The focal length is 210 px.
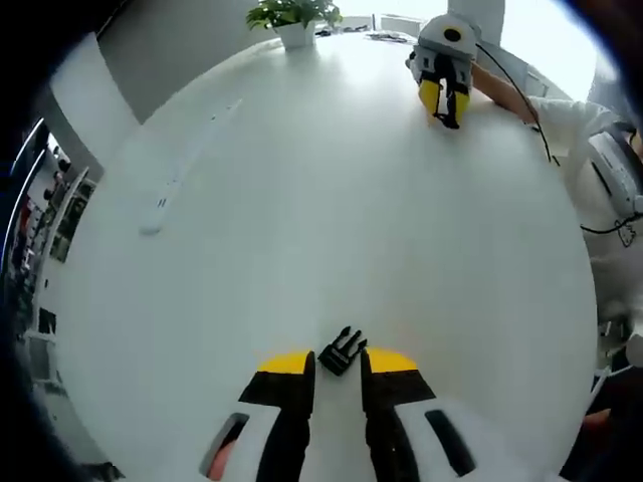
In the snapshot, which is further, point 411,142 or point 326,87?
point 326,87

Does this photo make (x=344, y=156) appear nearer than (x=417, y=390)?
No

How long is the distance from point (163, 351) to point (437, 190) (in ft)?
1.010

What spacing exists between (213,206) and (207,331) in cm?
12.8

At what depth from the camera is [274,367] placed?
0.283 feet

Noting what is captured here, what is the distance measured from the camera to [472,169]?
191 mm

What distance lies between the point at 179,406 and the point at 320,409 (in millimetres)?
135

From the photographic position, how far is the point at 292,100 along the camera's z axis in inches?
11.04

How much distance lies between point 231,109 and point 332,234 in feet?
1.126

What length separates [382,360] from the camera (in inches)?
3.63

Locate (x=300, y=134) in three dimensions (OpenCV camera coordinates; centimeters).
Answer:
(-3.8, -14.8, 23.3)

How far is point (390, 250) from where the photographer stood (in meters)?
0.161

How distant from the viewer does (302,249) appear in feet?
0.551

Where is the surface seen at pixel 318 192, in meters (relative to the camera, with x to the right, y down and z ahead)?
(-0.011, -0.056, 0.190)

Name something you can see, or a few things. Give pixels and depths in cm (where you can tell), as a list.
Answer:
- long white strip (188,167): 23.9 cm
- white table (331,220): 17.6 cm
- potted plant (291,18)

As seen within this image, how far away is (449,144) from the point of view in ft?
0.687

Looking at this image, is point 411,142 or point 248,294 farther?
point 411,142

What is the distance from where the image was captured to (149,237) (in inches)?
7.68
